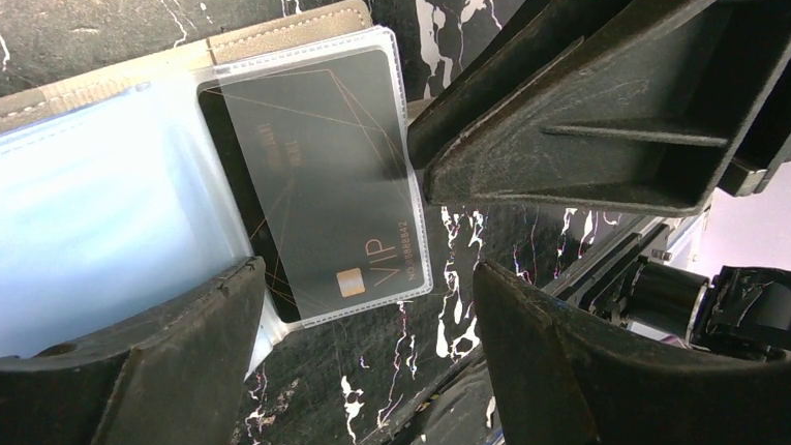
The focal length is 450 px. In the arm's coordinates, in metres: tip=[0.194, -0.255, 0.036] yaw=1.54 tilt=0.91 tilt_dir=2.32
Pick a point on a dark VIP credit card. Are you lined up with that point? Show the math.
Dark VIP credit card: pixel (302, 121)
Spot straight below the gripper: (355, 261)
Gap right in the picture ≈ -0.017 m
Gap up in the picture ≈ 0.049 m
Picture right, in the arm's axes = (cos(yaw), sin(yaw)) = (cos(1.54), sin(1.54)) = (0.031, 1.000)
Picture up, in the arm's axes = (-sin(yaw), cos(yaw)) = (-1.000, 0.031)
Move = gap right × picture right + gap up × picture up = -0.017 × (0.031, 1.000) + 0.049 × (-1.000, 0.031) = (-0.050, -0.015) m
New position = tip + move = (0.194, -0.255) + (-0.050, -0.015) = (0.144, -0.270) m
Distance to move = √((-0.050)² + (-0.015)²) = 0.052 m
Lined up (within 0.02 m)? 0.052 ≥ 0.02, so no
